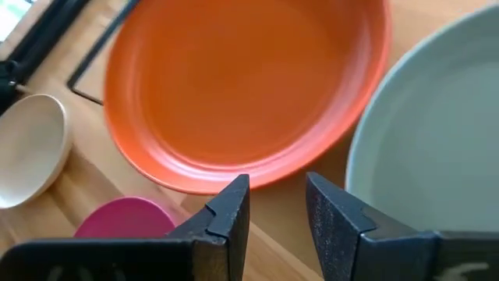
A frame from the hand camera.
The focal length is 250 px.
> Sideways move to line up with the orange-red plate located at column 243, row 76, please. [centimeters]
Best guess: 1.9 centimeters to the left.
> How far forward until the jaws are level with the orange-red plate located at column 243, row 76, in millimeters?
About 102 millimeters along the axis.
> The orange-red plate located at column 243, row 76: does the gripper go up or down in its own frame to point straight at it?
Move the gripper up.
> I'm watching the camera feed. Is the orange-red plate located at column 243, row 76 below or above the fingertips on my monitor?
The orange-red plate located at column 243, row 76 appears above the fingertips in the photo.
